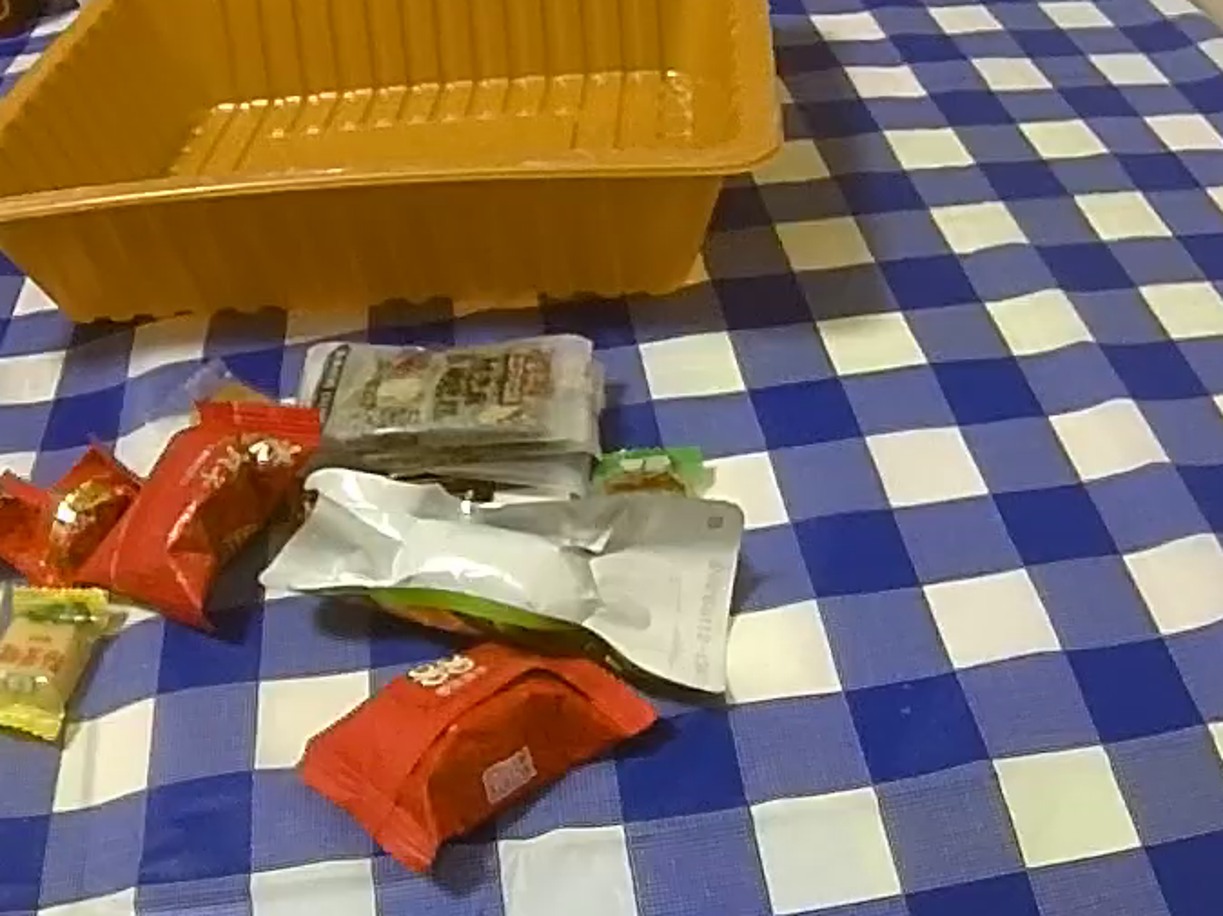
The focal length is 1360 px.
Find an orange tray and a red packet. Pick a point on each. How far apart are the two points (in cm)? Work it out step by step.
Orange tray: at (479, 113), depth ≈ 51.5 cm
Red packet: at (469, 735), depth ≈ 28.4 cm
Difference in the image plane ≈ 22.7 cm
Depth difference = 51.5 − 28.4 = 23.1 cm
Distance = √(difference in the image plane² + depth difference²) = √(22.7² + 23.1²) = 32.4 cm
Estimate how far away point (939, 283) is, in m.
0.42
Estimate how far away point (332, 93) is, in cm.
54.0
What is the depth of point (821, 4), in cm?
56.4
